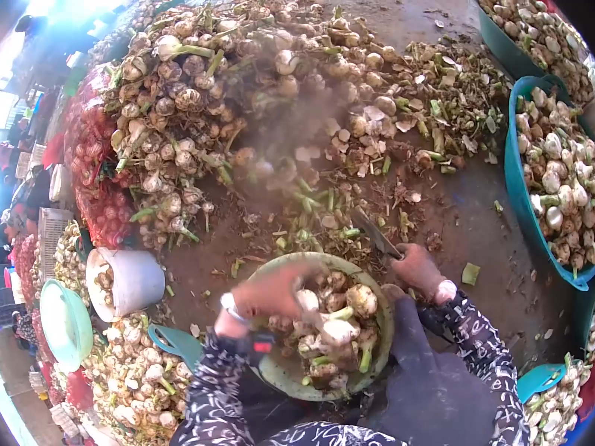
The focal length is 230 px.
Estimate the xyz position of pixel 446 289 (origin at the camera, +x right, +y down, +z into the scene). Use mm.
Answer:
(246, 105, 308)

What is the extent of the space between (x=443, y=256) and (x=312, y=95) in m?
0.49

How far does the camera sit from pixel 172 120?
0.50 meters

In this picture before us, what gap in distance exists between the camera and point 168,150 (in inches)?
19.53

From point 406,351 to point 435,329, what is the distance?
0.14 meters

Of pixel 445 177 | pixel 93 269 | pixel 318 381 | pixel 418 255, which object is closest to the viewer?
pixel 418 255

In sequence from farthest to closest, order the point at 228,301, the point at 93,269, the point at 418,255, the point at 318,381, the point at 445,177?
the point at 93,269, the point at 445,177, the point at 318,381, the point at 418,255, the point at 228,301

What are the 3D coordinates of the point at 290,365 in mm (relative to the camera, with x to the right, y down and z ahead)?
(-17, 368, 513)

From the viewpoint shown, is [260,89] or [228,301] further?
[260,89]

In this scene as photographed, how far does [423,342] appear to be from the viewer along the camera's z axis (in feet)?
0.72

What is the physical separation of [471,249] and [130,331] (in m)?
0.94

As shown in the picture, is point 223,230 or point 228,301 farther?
point 223,230

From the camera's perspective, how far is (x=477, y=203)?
448 millimetres

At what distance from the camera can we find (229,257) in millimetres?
638

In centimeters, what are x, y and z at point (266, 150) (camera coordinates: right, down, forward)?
(-8.4, -20.1, 61.1)

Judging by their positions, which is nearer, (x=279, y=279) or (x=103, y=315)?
(x=279, y=279)

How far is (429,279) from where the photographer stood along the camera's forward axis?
322 mm

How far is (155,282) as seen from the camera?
0.67 meters

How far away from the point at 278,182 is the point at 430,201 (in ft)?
1.28

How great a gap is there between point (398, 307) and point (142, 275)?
2.422 ft

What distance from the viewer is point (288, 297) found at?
307 millimetres

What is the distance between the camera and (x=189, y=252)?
0.68m

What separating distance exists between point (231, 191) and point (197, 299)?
364 mm
